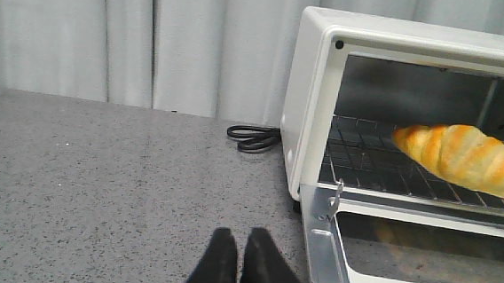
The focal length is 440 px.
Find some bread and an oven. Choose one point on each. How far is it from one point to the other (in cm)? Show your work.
Bread: pixel (469, 160), depth ≈ 40.9 cm
Oven: pixel (414, 250), depth ≈ 44.1 cm
Offset in the image plane ≈ 10.0 cm
Depth offset = 44.1 - 40.9 = 3.2 cm
Total distance = sqrt(offset in the image plane^2 + depth offset^2) = sqrt(10.0^2 + 3.2^2) = 10.5 cm
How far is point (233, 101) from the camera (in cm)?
72.5
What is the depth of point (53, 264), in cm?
35.3
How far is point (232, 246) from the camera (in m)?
0.101
